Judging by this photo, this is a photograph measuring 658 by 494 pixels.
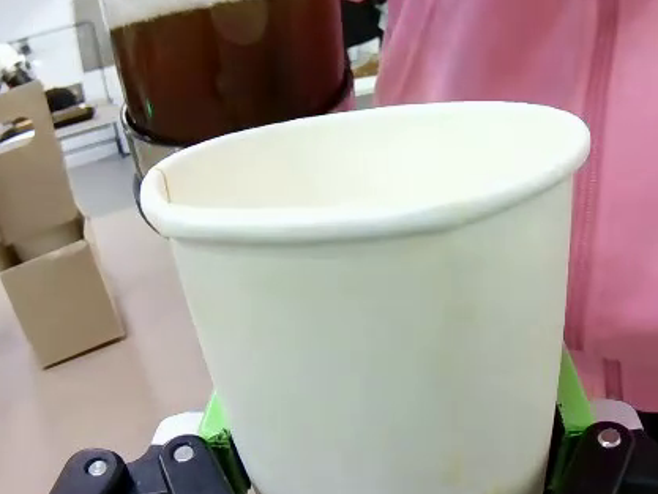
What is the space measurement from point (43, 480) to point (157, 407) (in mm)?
97

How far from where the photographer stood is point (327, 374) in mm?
78

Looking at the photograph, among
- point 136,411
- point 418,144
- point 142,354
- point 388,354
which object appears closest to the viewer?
point 388,354

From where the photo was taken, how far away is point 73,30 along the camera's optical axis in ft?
17.727

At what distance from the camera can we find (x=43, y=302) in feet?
1.415

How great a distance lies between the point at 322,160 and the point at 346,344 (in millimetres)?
72

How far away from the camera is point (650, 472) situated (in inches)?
3.49

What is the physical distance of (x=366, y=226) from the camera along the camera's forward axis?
6.6 cm

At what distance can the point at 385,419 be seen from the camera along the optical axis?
80 millimetres

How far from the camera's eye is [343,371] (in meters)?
0.077

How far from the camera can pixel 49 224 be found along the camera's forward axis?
504mm

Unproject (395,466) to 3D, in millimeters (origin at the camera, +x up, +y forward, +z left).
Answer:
(-34, 84, -10)

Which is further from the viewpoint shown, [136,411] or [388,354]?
[136,411]

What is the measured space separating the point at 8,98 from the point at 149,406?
0.961 feet

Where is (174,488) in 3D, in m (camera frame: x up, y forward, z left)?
(-0.043, 0.094, 0.028)

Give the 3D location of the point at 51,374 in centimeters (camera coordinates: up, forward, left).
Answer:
(-10.9, 43.6, 23.2)

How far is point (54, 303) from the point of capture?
1.431 ft

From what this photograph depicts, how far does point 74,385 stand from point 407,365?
1.342 ft

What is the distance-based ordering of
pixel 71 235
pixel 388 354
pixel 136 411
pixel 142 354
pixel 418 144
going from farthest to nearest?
pixel 71 235, pixel 142 354, pixel 136 411, pixel 418 144, pixel 388 354

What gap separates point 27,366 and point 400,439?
466mm

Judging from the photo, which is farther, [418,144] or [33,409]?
[33,409]

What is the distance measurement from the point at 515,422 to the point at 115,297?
1.717ft

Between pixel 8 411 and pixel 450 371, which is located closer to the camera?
pixel 450 371
